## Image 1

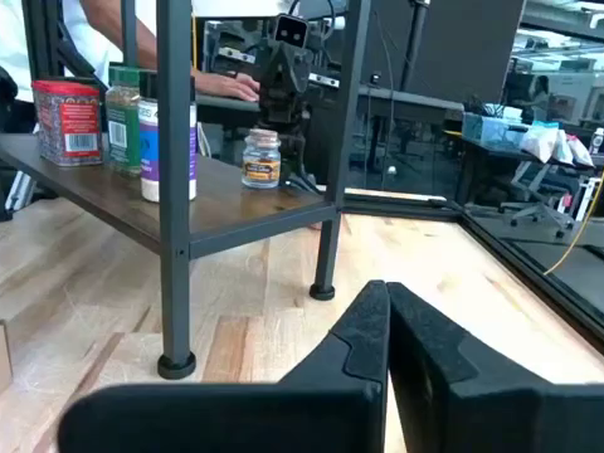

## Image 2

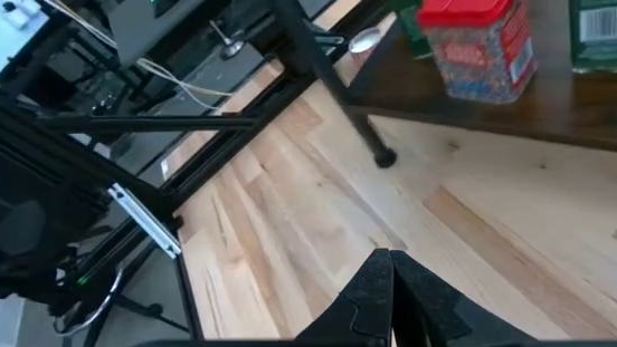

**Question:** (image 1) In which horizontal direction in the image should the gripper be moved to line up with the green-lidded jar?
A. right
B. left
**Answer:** B.

